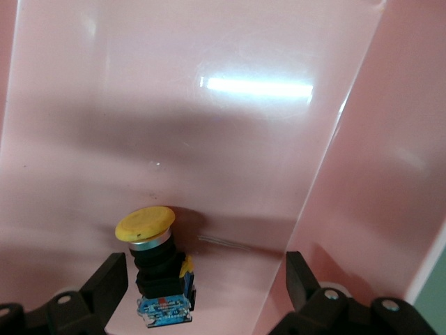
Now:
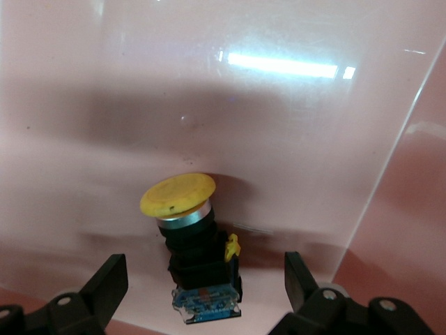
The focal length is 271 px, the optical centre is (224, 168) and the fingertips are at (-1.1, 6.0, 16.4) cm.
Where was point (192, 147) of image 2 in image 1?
[157, 185]
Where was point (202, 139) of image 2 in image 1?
[165, 179]
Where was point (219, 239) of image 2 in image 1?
[177, 258]
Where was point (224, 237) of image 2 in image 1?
[182, 257]
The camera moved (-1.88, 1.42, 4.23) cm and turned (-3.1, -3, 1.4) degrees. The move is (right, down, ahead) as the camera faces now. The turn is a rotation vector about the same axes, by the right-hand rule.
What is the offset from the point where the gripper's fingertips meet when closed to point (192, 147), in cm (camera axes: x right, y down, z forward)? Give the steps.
Match in image 1: (157, 185)
Lens distortion: small
Without the rotation = (157, 185) rotated by (3.1, 3, -1.4) degrees = (172, 172)
Disparity in y = 172 - 147 = 25 px
Pixels from centre = 172 - 168 = 4 px
Depth = (focal length * move down - pixels from centre * move ahead) / disparity = (271 * 1.42 - 4 * 4.23) / 25 = (384.82 - 16.92) / 25 = 367.9 / 25 = 14.7 cm
Right of the camera = (x - centre x) * depth / focal length = (192 - 224) * 14.7 / 271 = -1.7 cm
Down from the camera = (y - centre y) * depth / focal length = (147 - 168) * 14.7 / 271 = -1.1 cm
Offset = (right, down, depth) - fingertips = (-1.7, -1.1, 14.7) - (-1.1, 6.0, 16.4) = (-0.6, -7.1, -1.7) cm
Would closing now pinch that exact spot? no
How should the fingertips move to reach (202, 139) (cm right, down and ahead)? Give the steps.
Match in image 1: (165, 179)
Lens distortion: small
Without the rotation = (165, 179) rotated by (3.1, 3, -1.4) degrees = (180, 166)
Disparity in y = 166 - 139 = 27 px
Pixels from centre = 166 - 168 = -2 px
Depth = (focal length * move down - pixels from centre * move ahead) / disparity = (271 * 1.42 - (-2) * 4.23) / 27 = (384.82 - (-8.46)) / 27 = 393.28 / 27 = 14.6 cm
Right of the camera = (x - centre x) * depth / focal length = (202 - 224) * 14.6 / 271 = -1.2 cm
Down from the camera = (y - centre y) * depth / focal length = (139 - 168) * 14.6 / 271 = -1.6 cm
Offset = (right, down, depth) - fingertips = (-1.2, -1.6, 14.6) - (-1.1, 6.0, 16.4) = (-0.1, -7.6, -1.8) cm
Would closing now pinch that exact spot? no
